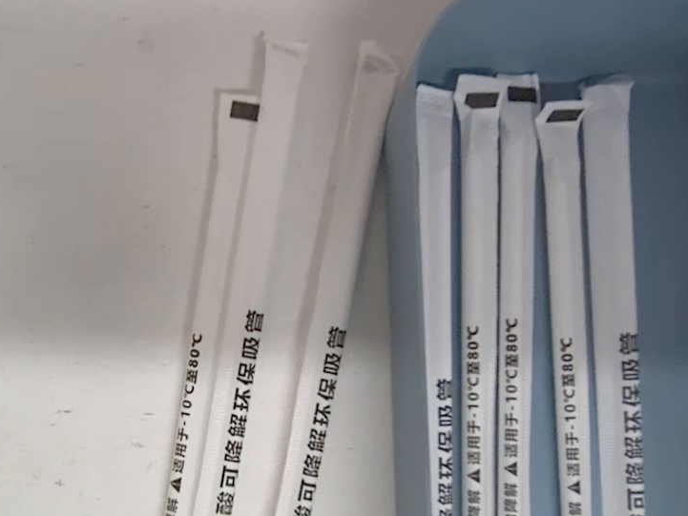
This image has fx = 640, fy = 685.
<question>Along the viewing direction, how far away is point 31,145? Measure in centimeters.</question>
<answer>18.7 centimeters.</answer>
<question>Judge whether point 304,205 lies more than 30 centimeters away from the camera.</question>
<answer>No.</answer>
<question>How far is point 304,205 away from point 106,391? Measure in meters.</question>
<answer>0.083 meters.</answer>
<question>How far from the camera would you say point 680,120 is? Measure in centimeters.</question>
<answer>24.4 centimeters.</answer>
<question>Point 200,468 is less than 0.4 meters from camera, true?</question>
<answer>Yes.</answer>
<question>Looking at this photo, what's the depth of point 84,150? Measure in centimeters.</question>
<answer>19.1 centimeters.</answer>
